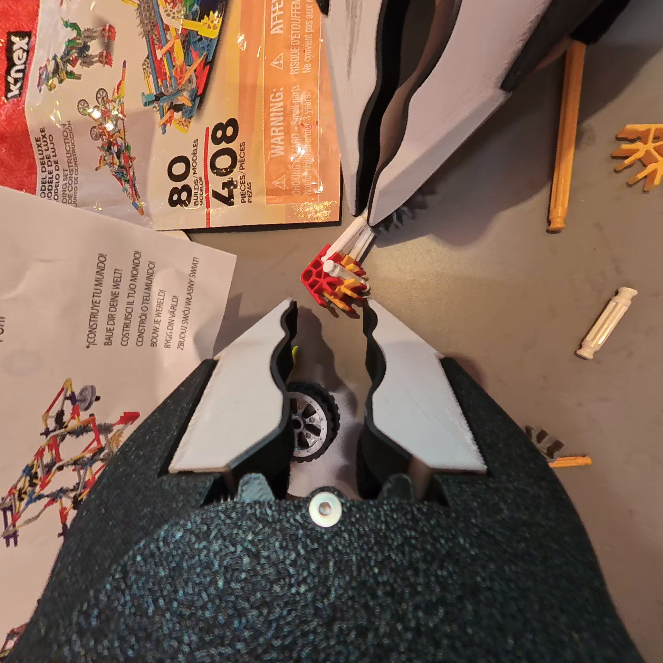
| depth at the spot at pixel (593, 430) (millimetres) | 128 |
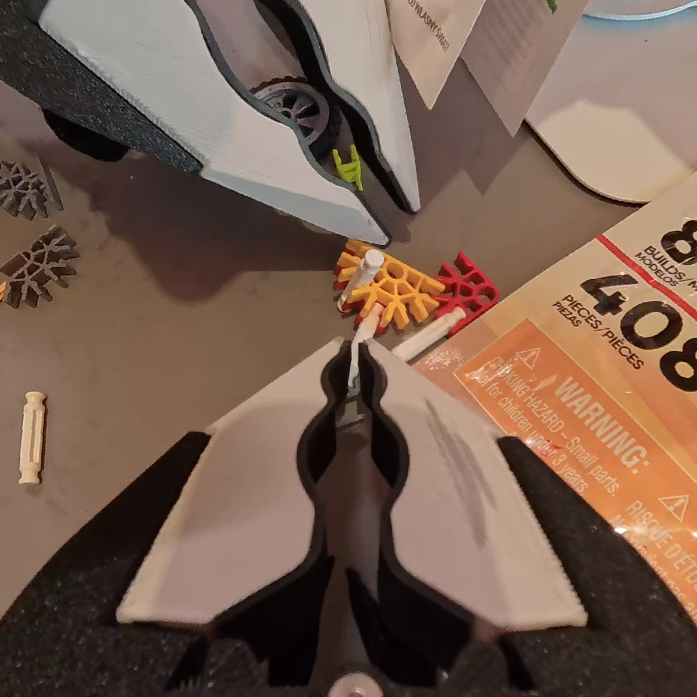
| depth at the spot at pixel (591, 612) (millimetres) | 61 |
